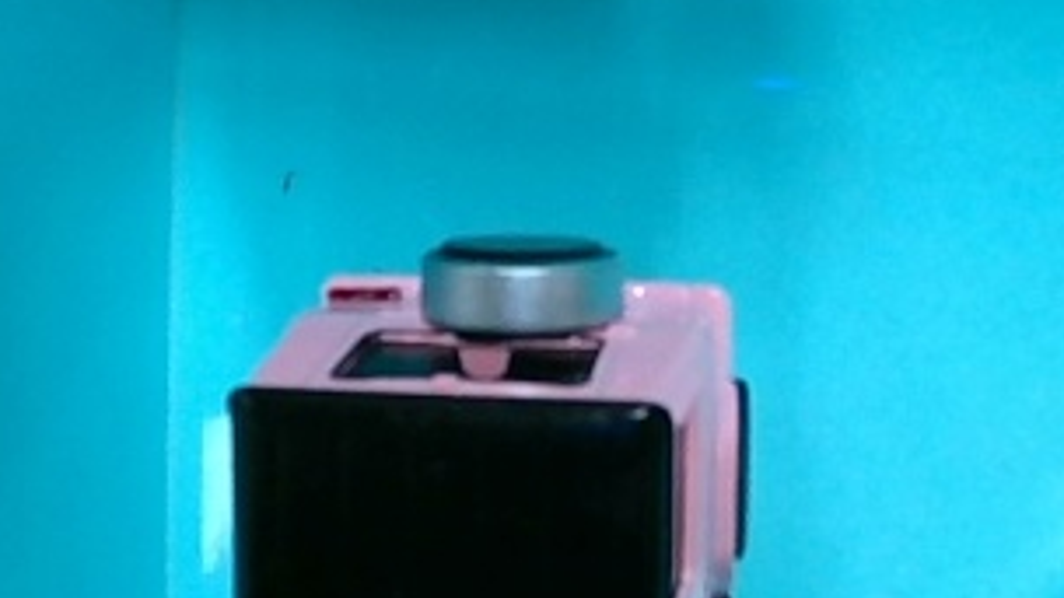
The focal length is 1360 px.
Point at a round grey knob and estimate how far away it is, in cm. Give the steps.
Location: (523, 281)
Edges: (421, 286), (621, 286)
Size in the image = 621 - 421 = 200 px
Real size: about 2.1 cm
Depth = focal length * real size / size in the image = 1360 * 2.1 / 200 = 14.3 cm
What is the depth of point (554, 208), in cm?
21.0
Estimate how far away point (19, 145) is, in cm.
18.6
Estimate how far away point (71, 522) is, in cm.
20.4
